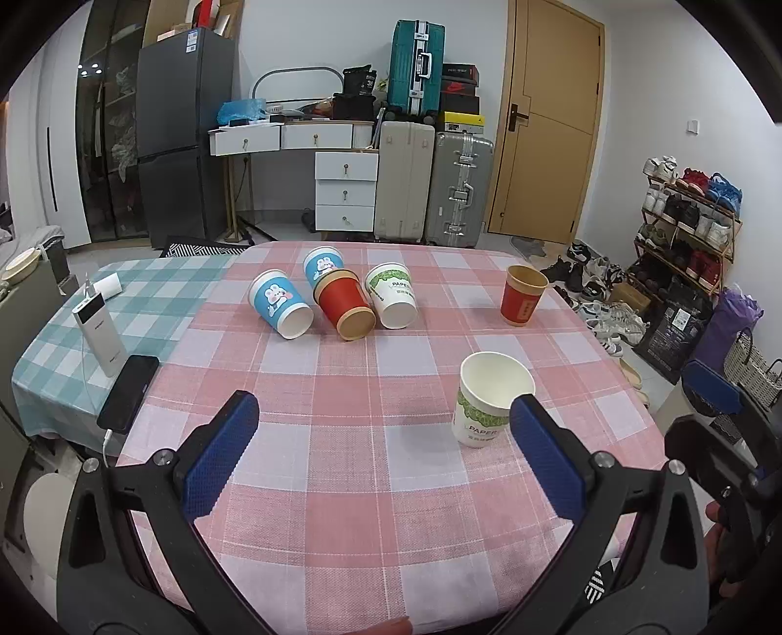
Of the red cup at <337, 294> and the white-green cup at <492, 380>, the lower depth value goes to the white-green cup.
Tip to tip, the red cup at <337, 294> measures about 4 inches.
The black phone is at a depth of 14 inches.
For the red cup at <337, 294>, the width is 2 inches.
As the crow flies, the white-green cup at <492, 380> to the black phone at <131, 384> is 22 inches.
